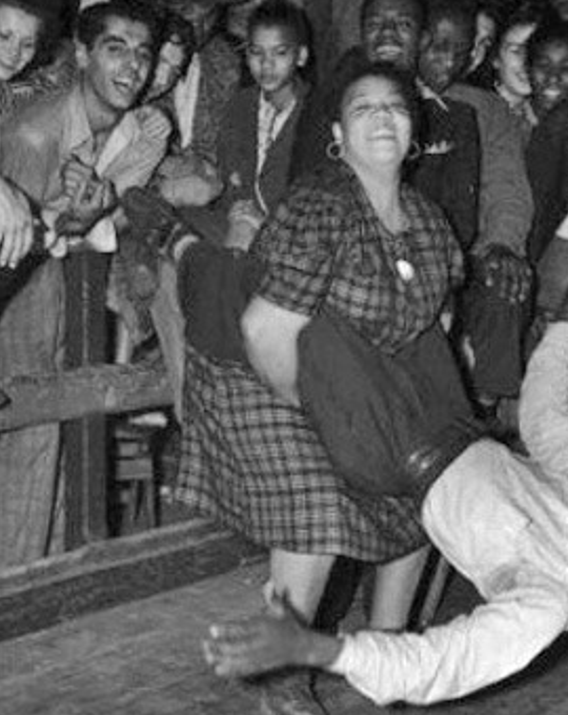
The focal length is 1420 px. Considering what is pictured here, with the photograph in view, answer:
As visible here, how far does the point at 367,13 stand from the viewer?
207 inches

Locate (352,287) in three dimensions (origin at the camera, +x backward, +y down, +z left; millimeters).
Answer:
(-3784, -186, -182)

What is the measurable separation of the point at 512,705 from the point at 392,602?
556 millimetres

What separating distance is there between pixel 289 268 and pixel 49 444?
1.51 metres

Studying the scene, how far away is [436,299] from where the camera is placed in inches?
156

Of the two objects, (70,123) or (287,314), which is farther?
(70,123)

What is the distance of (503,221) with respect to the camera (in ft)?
17.2

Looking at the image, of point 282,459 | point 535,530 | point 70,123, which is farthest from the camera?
point 70,123

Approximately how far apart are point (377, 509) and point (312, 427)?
1.10ft

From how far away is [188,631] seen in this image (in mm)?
4914

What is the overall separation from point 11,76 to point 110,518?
255 cm

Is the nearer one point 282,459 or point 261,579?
point 282,459

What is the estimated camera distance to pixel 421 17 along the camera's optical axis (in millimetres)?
5253

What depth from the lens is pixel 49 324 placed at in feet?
16.3

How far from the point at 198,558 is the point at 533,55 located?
245 cm

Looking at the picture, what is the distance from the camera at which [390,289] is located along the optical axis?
3.83 meters

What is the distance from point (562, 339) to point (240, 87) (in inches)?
81.3

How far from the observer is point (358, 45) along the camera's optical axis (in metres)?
5.66

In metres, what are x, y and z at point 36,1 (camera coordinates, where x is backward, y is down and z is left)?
(-4.68, -1.14, 0.79)

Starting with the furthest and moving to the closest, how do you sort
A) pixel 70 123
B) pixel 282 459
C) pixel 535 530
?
pixel 70 123, pixel 282 459, pixel 535 530

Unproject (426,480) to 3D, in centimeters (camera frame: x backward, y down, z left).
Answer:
(-358, 31, -36)

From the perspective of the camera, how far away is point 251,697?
173 inches
